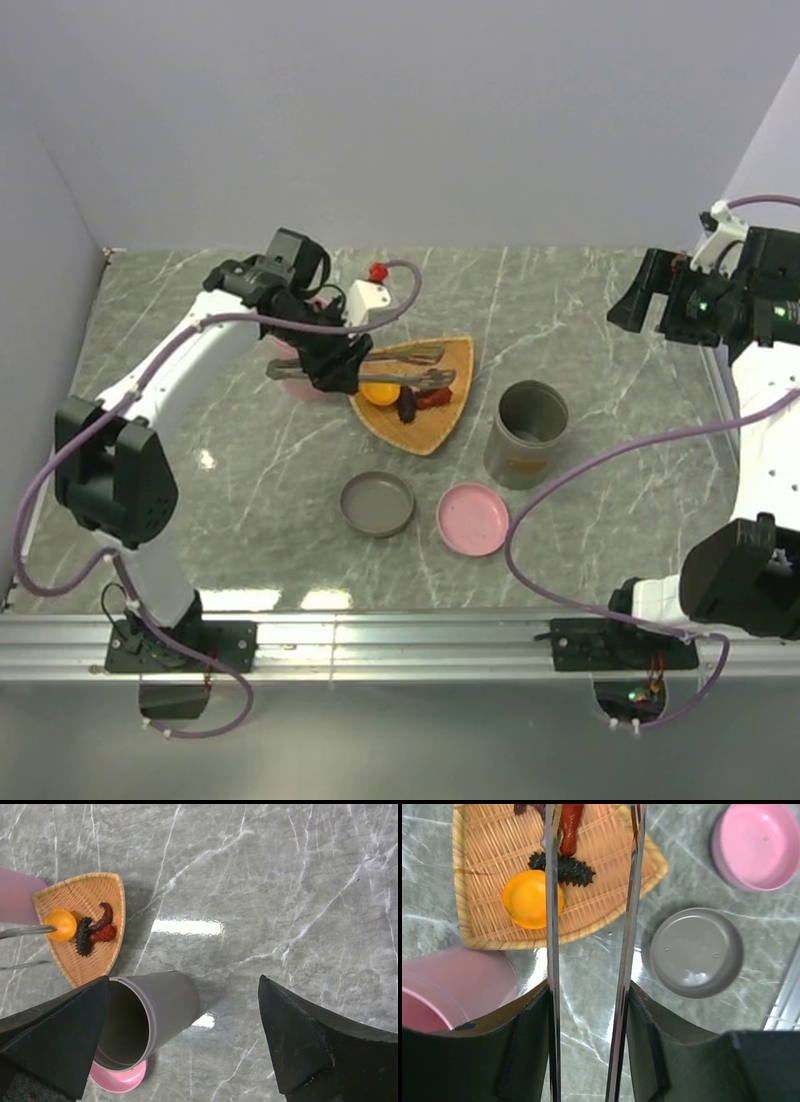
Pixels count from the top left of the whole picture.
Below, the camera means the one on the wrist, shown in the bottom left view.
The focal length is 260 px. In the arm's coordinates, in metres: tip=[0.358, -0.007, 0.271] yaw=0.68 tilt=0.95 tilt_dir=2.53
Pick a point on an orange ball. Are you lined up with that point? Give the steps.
Orange ball: at (62, 924)
Spot straight below the gripper: (252, 966)
Error right in the image ≈ -0.338 m
Error up in the image ≈ 0.073 m
Image right, in the arm's axes = (cos(yaw), sin(yaw)) = (cos(0.68), sin(0.68)) = (0.778, 0.629)
Image up, in the arm's axes = (-sin(yaw), cos(yaw)) = (-0.629, 0.778)
Move = error right · image right + error up · image up = -0.338 · (0.778, 0.629) + 0.073 · (-0.629, 0.778) = (-0.309, -0.156) m
Goal = tip + move = (0.358, -0.007) + (-0.309, -0.156) = (0.049, -0.163) m
Length of the move = √((-0.309)² + (-0.156)²) = 0.346 m
Lined up (within 0.02 m)? 0.346 ≥ 0.02, so no
